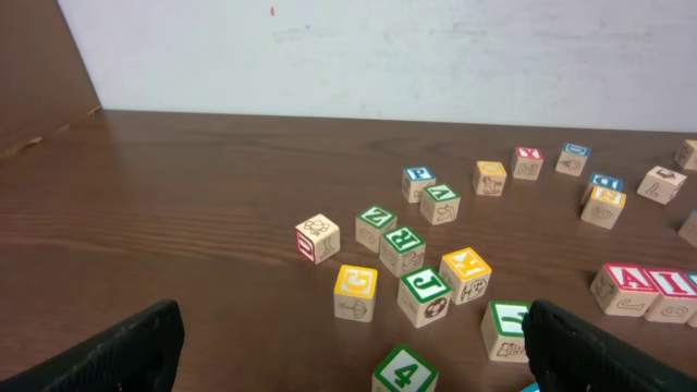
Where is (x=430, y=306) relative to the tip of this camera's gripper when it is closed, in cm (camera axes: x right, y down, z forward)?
(6.0, 4.9, 17.0)

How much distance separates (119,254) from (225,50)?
36.3 centimetres

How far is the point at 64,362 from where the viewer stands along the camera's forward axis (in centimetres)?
6.3

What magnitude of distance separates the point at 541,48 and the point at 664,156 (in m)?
0.232

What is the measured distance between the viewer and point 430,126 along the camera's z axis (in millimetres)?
580

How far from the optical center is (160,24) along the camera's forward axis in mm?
546

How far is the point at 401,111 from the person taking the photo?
1.932ft

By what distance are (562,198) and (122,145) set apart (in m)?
0.609

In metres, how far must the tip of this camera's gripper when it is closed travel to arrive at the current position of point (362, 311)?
0.185

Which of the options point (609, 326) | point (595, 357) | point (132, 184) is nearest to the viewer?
point (595, 357)

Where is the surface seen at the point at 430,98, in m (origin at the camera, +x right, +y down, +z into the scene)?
(0.128, -0.159, 0.573)

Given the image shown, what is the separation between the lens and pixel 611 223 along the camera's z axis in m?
0.366

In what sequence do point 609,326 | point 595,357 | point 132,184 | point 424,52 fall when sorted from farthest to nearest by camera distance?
point 424,52 → point 132,184 → point 609,326 → point 595,357

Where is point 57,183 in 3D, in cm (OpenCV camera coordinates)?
(-37.3, -1.7, 44.3)

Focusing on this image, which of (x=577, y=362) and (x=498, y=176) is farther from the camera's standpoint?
(x=498, y=176)

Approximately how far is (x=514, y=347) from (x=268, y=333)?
178mm

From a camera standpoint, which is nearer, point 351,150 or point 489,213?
point 489,213

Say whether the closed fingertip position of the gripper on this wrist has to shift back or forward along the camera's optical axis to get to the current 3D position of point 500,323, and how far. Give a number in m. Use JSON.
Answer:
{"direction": "forward", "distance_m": 0.148}

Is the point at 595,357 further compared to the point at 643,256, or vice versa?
the point at 643,256

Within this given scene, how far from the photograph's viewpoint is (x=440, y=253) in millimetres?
342

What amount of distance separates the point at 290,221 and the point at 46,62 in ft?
1.618

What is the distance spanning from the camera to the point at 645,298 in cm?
26.9

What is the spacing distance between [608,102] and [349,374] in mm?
575

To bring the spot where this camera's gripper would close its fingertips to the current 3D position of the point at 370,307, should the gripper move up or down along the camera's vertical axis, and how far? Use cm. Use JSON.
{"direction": "down", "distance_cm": 5.0}

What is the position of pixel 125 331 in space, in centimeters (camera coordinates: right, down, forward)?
(-4.8, 2.9, 7.5)

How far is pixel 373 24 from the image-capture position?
519 millimetres

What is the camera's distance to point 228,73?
1.903ft
